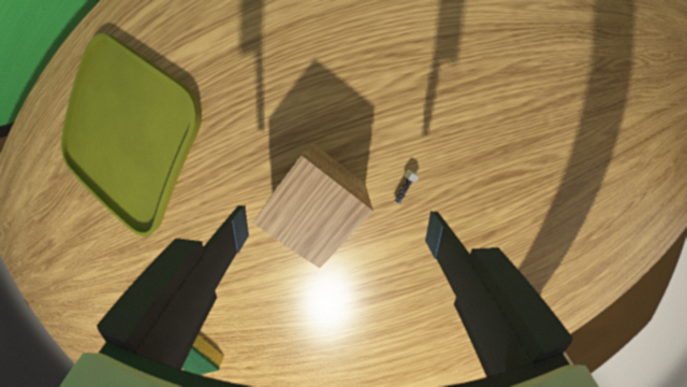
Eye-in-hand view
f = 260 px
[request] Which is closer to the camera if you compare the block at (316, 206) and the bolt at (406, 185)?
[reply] the block
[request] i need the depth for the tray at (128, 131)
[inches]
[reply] about 7.0 inches
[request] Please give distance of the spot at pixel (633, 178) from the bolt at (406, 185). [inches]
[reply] about 13.6 inches
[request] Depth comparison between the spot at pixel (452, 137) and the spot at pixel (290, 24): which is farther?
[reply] the spot at pixel (452, 137)
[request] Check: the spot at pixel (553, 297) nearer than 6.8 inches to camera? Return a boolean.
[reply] false
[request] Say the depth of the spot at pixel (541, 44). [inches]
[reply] about 6.2 inches
